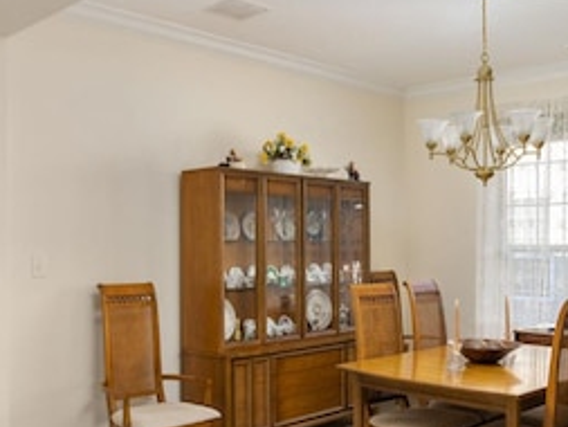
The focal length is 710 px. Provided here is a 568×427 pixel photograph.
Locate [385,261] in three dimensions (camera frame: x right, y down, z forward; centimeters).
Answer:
(84, 41, 592)

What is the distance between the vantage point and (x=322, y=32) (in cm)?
452

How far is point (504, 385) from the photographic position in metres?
3.08

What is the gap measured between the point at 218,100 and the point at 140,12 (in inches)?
32.2

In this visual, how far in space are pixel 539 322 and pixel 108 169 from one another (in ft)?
10.8

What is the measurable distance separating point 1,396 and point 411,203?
12.5 ft

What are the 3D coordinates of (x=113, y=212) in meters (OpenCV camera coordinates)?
(-0.99, 0.00, 4.13)

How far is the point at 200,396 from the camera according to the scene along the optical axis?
433cm

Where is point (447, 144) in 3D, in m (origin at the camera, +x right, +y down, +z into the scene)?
(0.89, -0.36, 3.95)

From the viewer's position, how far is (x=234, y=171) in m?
4.34

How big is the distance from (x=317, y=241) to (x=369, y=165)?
119 centimetres

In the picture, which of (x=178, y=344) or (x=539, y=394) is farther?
(x=178, y=344)

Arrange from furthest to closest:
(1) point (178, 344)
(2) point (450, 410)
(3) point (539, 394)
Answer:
(1) point (178, 344) → (2) point (450, 410) → (3) point (539, 394)

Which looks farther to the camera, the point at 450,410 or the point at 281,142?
the point at 281,142

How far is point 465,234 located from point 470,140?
193 centimetres

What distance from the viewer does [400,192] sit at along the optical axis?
617 cm

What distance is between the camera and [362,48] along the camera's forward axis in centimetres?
490

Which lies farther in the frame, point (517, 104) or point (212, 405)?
point (517, 104)

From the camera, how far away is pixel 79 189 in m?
3.99

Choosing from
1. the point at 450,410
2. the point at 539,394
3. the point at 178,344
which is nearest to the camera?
the point at 539,394

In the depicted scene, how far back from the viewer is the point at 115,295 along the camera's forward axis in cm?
392

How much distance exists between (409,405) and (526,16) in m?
2.34

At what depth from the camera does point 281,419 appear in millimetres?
4478
